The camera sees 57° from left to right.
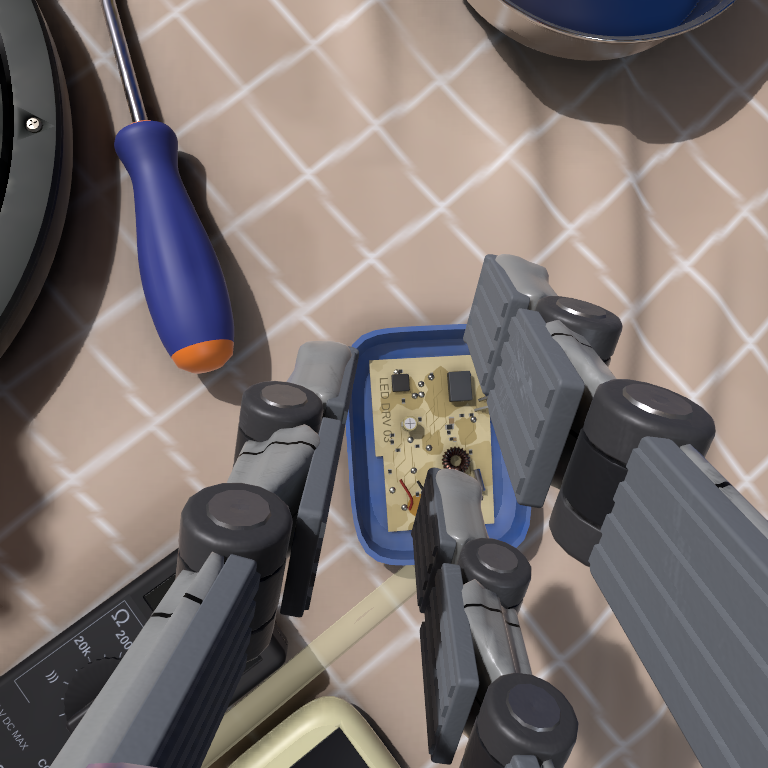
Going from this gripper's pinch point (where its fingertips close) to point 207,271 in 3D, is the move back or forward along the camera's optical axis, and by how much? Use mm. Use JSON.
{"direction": "forward", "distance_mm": 115}

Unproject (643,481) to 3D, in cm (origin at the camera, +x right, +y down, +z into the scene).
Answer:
(2.9, 1.1, 7.8)

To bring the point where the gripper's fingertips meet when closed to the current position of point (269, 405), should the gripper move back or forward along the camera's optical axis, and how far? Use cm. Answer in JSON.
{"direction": "back", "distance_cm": 2.3}

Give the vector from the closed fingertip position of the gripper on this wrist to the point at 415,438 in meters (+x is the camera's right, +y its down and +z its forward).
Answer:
(0.010, 0.011, 0.138)

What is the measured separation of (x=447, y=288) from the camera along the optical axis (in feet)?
0.976

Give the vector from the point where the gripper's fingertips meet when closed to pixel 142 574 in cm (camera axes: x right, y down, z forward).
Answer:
(-8.9, 5.6, 10.3)

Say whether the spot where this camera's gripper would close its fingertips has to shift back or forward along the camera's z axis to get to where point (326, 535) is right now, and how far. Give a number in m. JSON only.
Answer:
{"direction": "forward", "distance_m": 0.134}

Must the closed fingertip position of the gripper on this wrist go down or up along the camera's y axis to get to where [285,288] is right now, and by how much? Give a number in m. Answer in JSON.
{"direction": "up", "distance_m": 0.050}

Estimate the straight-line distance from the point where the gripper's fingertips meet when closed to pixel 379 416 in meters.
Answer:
0.138

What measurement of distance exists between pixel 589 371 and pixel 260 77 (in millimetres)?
253

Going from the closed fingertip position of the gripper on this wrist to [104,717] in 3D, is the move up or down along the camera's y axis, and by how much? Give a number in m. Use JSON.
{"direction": "down", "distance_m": 0.022}

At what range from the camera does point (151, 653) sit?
7.2cm

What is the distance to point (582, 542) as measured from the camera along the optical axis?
3.54 inches

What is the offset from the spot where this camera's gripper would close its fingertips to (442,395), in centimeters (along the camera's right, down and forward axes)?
(2.1, -0.6, 14.2)

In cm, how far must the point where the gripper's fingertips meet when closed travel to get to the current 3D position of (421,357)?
14.6

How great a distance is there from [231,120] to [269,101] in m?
0.018

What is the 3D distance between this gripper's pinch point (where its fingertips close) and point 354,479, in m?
0.131

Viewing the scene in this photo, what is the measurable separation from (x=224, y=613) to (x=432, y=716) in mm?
62

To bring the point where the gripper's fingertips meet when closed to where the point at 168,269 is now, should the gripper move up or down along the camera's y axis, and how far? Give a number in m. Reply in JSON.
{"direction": "up", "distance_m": 0.053}

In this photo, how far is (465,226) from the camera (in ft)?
0.989
